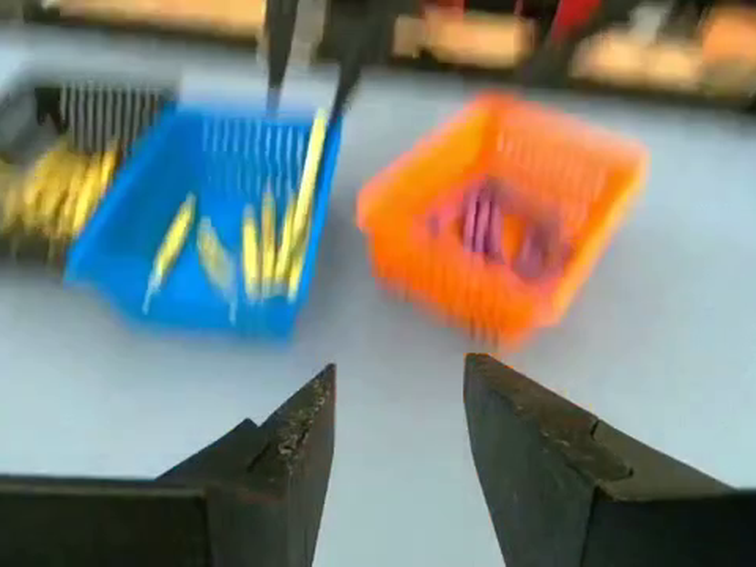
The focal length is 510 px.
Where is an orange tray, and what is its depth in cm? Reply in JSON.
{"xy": [569, 166], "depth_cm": 32.9}
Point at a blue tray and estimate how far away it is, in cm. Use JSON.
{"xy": [219, 151], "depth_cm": 33.8}
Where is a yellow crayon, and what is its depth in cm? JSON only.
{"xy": [181, 222], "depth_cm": 32.3}
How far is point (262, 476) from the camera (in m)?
0.059
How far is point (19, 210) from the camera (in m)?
0.308
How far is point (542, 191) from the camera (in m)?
0.347
